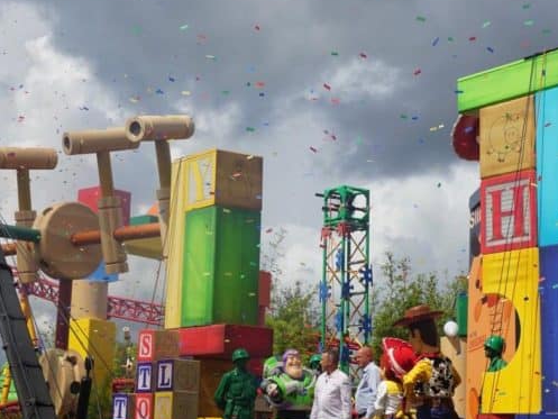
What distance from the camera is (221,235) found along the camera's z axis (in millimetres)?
17832

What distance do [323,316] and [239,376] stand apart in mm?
24230

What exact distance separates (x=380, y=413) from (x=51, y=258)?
13.6m

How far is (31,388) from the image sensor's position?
12.5 m

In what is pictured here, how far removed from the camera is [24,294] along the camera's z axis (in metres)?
19.5

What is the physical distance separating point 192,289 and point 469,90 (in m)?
6.00

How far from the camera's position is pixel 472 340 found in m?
13.8

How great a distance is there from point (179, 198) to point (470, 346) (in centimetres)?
644

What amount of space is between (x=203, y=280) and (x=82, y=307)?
3495 cm

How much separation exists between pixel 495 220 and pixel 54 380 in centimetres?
963

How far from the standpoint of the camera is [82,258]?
2502 cm

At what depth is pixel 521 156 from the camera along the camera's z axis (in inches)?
518

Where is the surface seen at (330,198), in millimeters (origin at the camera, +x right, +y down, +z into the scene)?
(1829, -398, 40182)

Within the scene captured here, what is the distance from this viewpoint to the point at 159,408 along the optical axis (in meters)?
16.4

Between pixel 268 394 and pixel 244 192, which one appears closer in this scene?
pixel 268 394

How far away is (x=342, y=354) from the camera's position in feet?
125

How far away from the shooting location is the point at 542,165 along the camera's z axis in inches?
509

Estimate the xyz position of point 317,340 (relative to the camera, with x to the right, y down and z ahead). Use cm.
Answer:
(152, 524, 4521)

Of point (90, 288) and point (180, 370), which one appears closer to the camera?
point (180, 370)

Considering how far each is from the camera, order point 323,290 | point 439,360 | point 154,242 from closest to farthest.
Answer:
1. point 439,360
2. point 323,290
3. point 154,242

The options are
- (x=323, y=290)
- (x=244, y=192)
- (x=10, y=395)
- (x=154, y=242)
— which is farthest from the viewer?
(x=154, y=242)

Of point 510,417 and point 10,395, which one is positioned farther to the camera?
point 10,395

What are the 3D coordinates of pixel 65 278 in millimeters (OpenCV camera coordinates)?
(-4712, 1513, 24875)
